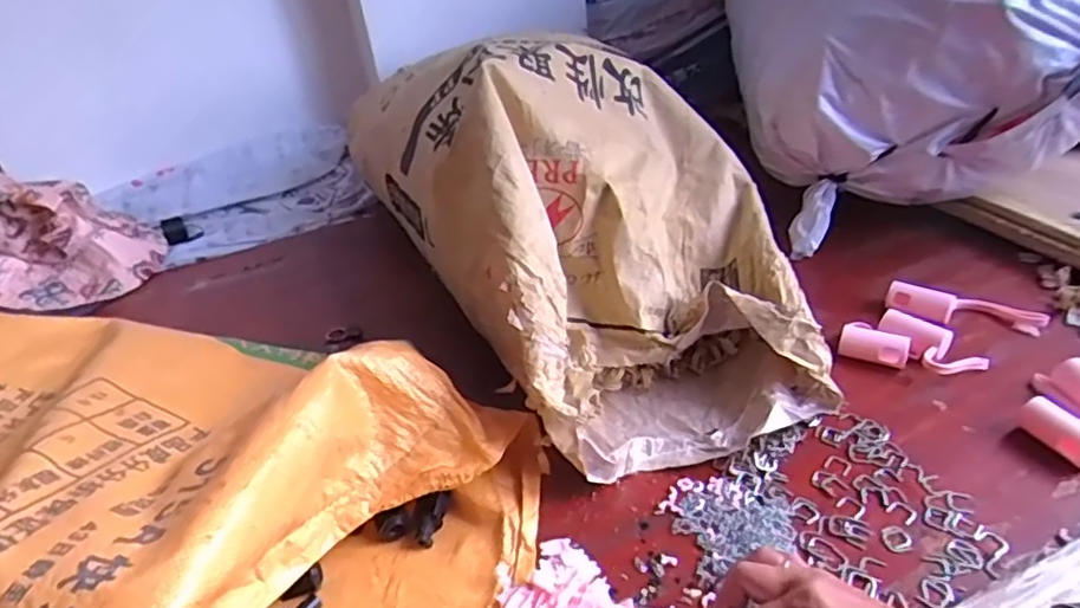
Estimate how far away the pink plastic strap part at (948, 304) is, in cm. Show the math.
Edges: (885, 295), (1041, 330)
Actual size: about 16.9 cm
Apparent size = sqrt((1041 - 885)^2 + (330 - 295)^2) = 160 px
Focal length: about 690 px
Depth = focal length * actual size / apparent size = 690 * 16.9 / 160 = 72.9 cm
